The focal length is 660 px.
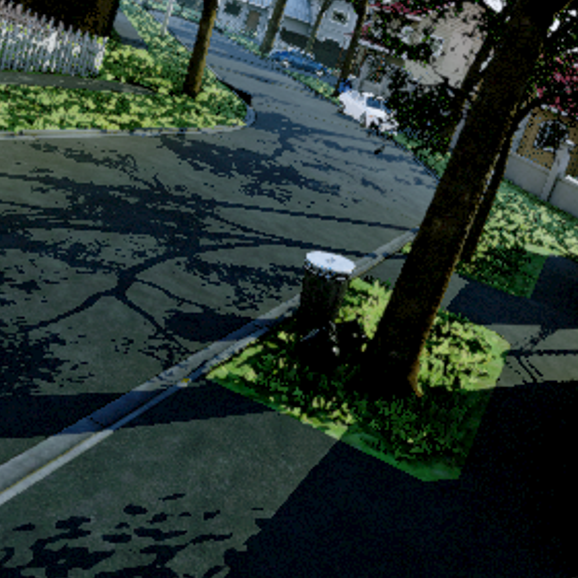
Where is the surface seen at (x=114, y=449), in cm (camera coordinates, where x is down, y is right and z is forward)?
(123, -137, 608)

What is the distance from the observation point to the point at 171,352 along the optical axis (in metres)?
7.67

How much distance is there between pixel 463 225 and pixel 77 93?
1349cm

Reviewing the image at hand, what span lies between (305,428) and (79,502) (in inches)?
86.4

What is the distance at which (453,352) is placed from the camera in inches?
369

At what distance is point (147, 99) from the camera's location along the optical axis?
19.5 m

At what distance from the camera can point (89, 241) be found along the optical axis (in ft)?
31.5

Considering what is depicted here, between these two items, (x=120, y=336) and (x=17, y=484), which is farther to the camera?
(x=120, y=336)

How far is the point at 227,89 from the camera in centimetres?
2711

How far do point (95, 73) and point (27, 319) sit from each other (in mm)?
14682

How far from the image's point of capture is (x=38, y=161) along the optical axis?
12068mm

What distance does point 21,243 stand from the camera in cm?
900

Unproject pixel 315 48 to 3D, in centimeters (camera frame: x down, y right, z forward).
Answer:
(-2296, 248, 5995)

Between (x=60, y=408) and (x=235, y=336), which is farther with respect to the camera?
(x=235, y=336)

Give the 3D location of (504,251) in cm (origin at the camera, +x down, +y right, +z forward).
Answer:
(-91, 525, 1549)

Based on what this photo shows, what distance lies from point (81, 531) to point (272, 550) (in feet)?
4.38

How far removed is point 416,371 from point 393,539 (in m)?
2.46

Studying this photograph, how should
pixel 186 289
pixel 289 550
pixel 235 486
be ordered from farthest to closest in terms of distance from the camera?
pixel 186 289 > pixel 235 486 > pixel 289 550

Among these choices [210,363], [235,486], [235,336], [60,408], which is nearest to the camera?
[235,486]

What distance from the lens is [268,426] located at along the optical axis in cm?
679

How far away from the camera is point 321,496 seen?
19.8 feet

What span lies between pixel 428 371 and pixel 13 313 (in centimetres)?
483

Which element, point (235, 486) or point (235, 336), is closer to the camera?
point (235, 486)
